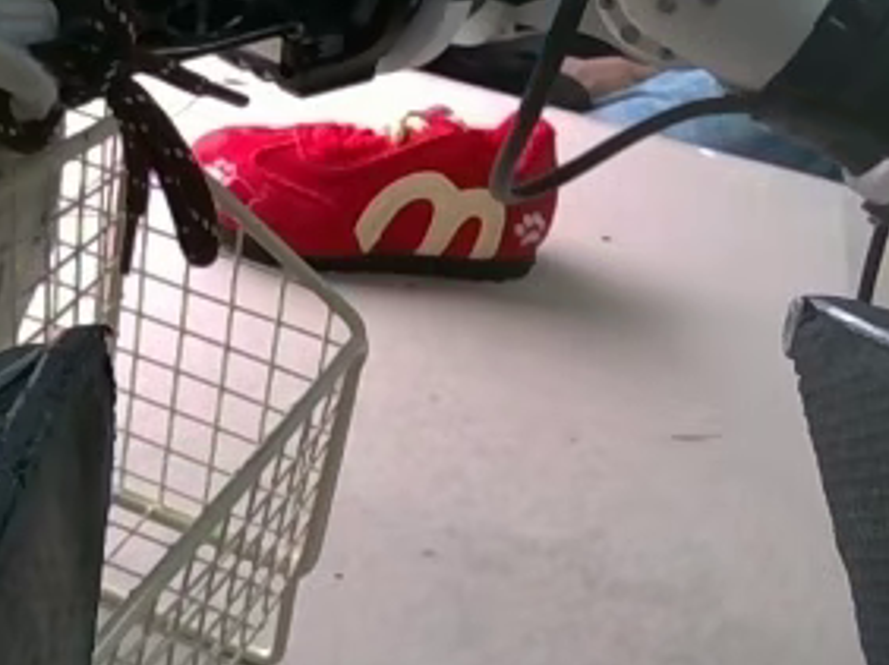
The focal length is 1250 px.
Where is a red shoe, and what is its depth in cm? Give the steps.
Position in the image: (364, 200)
Endpoints: (370, 269), (379, 134)
Apparent size = √((379 - 370)² + (269 - 134)²) = 135 px
Actual size ≈ 5.6 cm
Depth = focal length × actual size / apparent size = 1250 × 5.6 / 135 = 51.9 cm
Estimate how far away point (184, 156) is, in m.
0.257
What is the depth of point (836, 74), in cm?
32.6
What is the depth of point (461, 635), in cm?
35.3
